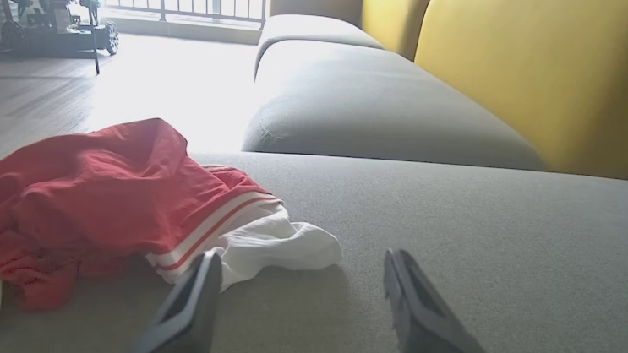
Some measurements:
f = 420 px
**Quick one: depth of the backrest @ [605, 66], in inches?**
28.2 in

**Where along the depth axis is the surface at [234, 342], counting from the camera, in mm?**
249 mm

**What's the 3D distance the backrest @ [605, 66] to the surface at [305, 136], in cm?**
52.4 cm

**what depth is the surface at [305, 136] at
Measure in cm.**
73.3 cm

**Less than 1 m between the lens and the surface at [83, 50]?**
nope

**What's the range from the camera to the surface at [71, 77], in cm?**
216.0 cm

